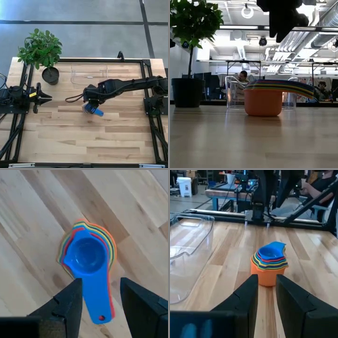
Q1. Is the pointing axis of your fingers within 5 centimetres of the measuring cups at (86, 259)? (Y/N)
A1. Y

Q2. 30 centimetres forward along the gripper axis — would that still leave it short of the measuring cups at (86, 259)? (Y/N)
A2. N

